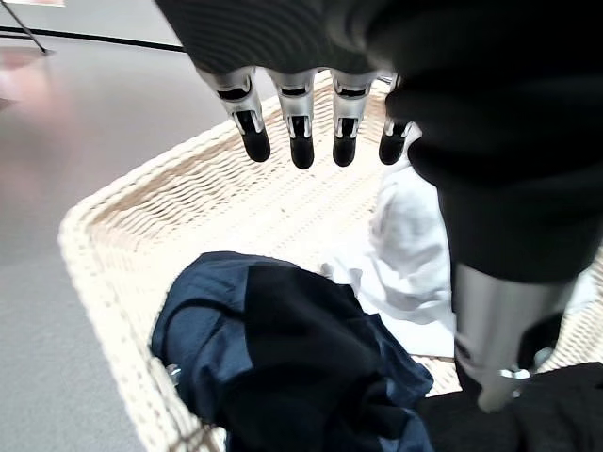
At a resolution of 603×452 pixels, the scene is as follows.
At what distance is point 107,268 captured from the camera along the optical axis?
249 mm

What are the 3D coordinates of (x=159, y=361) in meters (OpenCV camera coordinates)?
(-0.097, 0.077, 0.193)

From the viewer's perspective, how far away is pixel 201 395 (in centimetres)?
15.4

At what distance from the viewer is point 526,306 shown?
70 mm

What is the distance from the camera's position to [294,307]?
0.167m

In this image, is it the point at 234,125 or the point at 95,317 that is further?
the point at 234,125

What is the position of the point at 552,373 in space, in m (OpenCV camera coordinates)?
(0.196, 0.105, 0.236)

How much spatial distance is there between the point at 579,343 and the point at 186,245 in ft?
1.268

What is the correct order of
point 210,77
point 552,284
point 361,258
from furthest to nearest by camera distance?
point 361,258
point 210,77
point 552,284

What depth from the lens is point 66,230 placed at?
249 millimetres

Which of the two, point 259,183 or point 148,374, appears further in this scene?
point 259,183

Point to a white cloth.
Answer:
[406,246]

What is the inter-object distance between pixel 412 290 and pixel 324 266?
0.087 m

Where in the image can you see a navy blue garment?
(283,348)

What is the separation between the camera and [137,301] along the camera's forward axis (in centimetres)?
24.9

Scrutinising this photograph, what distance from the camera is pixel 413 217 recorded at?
0.239m

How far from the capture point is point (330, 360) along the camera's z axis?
0.147 meters

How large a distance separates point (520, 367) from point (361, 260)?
209 millimetres

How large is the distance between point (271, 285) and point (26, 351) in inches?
11.13
